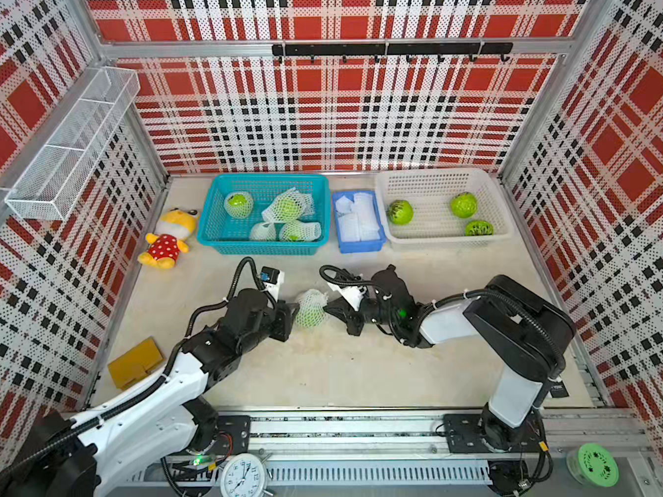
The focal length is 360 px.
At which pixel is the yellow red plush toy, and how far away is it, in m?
(177, 225), 1.034 m
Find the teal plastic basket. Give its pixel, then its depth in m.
(269, 214), 0.997 m
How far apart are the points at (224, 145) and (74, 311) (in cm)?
62.8
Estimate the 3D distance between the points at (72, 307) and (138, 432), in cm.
47.9
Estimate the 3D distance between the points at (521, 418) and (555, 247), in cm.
58.1
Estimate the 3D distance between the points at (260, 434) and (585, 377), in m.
0.75
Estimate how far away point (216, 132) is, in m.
1.15
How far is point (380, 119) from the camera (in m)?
1.12
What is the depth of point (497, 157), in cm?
122.4
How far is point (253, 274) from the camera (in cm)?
71.2
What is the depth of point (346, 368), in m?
0.84
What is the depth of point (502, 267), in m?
1.01
